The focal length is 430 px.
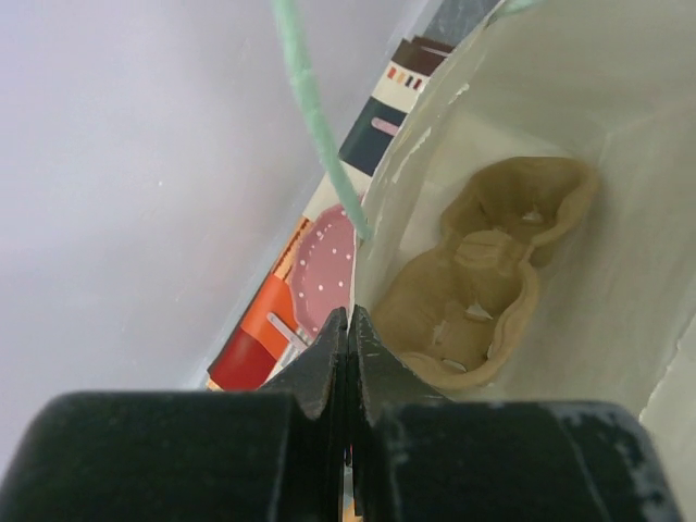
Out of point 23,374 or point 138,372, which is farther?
point 138,372

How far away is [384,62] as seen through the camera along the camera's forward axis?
0.570 metres

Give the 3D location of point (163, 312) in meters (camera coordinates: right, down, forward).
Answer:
(-0.253, 0.067, 0.563)

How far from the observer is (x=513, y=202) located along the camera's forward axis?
344 millimetres

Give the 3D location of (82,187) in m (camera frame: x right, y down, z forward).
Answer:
(-0.270, -0.074, 0.418)

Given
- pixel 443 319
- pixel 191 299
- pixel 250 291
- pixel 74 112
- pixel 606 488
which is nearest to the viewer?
pixel 606 488

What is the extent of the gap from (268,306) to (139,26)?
36.1 cm

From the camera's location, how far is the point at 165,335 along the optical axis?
0.585 m

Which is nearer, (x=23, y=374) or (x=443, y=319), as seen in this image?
(x=443, y=319)

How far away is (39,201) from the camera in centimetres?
40.1

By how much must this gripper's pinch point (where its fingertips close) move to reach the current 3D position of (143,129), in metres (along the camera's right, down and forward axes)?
(-0.212, -0.153, 0.278)

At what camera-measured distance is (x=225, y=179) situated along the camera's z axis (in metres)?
0.520

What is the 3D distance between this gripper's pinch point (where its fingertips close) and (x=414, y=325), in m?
0.154

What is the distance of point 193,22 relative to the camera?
0.405m

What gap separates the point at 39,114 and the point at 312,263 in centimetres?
32.3

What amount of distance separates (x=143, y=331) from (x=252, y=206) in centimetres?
21.9

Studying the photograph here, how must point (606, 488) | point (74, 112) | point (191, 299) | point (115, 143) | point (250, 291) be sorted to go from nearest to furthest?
point (606, 488) < point (74, 112) < point (115, 143) < point (191, 299) < point (250, 291)

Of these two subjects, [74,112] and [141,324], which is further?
[141,324]

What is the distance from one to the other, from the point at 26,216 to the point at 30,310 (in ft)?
0.366

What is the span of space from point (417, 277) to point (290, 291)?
29.4 cm

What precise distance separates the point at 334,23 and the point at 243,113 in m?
0.154

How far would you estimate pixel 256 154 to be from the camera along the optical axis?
528mm

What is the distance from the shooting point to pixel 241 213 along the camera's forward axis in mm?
561

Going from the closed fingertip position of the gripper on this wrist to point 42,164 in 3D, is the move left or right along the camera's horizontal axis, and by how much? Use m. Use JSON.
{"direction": "left", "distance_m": 0.284}

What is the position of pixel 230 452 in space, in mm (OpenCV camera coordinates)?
(-9, 14, 31)

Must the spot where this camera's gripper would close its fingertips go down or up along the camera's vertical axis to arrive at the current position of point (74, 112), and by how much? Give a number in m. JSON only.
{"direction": "up", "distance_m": 0.155}

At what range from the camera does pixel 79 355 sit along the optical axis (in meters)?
0.515
